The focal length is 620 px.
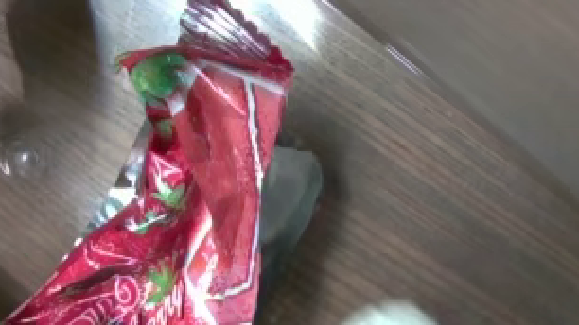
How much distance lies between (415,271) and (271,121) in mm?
60

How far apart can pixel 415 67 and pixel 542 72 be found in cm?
3.3

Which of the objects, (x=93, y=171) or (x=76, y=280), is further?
(x=93, y=171)

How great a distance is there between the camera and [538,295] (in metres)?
0.151

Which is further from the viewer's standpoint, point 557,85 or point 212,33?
point 557,85

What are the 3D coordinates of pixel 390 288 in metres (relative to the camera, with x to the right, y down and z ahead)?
(0.026, 0.033, 0.156)

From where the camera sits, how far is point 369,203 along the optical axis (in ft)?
0.518

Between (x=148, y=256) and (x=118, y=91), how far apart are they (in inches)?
1.87

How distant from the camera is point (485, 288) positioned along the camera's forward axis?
153 millimetres

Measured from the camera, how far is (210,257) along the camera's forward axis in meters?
0.134

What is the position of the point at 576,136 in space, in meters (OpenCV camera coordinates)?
(0.074, -0.007, 0.151)

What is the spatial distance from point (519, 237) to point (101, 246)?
10.2cm

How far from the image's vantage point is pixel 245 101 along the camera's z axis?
0.407 feet

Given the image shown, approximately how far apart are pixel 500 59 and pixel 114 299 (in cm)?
11.0

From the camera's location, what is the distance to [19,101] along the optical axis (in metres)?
0.171

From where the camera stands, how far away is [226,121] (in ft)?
0.415

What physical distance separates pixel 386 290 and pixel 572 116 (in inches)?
2.60

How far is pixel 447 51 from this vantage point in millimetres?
156

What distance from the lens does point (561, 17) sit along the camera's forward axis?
0.153 metres

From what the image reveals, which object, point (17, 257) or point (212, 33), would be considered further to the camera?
point (17, 257)

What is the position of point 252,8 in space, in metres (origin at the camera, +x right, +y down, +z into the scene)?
(-0.008, -0.038, 0.164)
